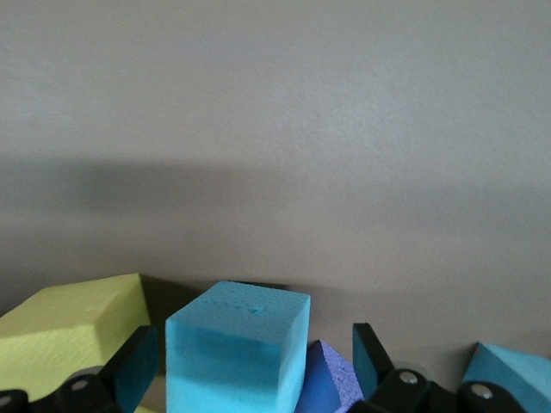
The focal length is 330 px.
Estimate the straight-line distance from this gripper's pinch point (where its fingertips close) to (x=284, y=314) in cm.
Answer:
1.7

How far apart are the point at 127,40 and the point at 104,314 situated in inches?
5.92

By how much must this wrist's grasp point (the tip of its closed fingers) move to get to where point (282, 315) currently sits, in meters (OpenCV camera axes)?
(0.014, -0.005, 0.006)

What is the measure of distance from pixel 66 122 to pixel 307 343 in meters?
0.206

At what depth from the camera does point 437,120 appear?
0.683 feet

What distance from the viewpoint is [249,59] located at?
0.637 feet

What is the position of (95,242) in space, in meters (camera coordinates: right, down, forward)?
(-0.112, 0.021, 0.205)

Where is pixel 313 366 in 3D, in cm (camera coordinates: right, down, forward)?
(2.3, 10.2, 21.4)

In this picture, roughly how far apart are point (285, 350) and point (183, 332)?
46 millimetres

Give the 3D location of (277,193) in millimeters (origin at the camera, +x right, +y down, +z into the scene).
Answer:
(0, -9, 208)

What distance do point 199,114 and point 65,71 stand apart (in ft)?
0.258

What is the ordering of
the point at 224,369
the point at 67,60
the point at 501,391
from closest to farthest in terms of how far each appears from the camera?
the point at 501,391, the point at 224,369, the point at 67,60

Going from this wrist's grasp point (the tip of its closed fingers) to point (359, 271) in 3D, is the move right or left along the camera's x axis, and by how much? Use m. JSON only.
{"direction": "right", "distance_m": 0.065}

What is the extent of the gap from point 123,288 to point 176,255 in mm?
36

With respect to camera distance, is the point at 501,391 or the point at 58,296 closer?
the point at 501,391

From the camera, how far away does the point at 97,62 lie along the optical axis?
0.188 meters

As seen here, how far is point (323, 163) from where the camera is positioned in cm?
20.7

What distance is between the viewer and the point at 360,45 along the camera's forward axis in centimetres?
19.7

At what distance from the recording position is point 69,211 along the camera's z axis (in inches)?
7.90

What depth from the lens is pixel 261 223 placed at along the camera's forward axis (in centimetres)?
21.1

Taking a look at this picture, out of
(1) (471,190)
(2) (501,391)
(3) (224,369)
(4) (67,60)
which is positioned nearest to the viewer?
(2) (501,391)

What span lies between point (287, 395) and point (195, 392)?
0.152ft

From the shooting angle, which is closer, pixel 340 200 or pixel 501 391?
pixel 501 391

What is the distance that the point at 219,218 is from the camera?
0.208 m

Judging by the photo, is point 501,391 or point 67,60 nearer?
point 501,391

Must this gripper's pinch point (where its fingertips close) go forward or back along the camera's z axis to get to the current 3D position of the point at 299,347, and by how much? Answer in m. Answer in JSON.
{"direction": "forward", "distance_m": 0.019}

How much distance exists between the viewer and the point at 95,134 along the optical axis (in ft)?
0.639
